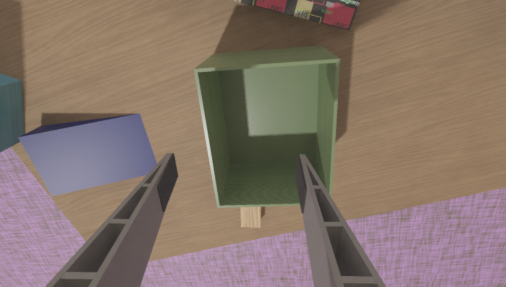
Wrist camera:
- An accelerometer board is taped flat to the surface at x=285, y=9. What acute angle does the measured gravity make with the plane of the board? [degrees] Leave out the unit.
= 82
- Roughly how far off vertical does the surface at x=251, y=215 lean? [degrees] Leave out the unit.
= 90
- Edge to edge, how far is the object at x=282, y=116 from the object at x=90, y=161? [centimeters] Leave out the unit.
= 7.3
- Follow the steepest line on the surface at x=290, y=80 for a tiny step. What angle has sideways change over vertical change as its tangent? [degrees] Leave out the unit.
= 90
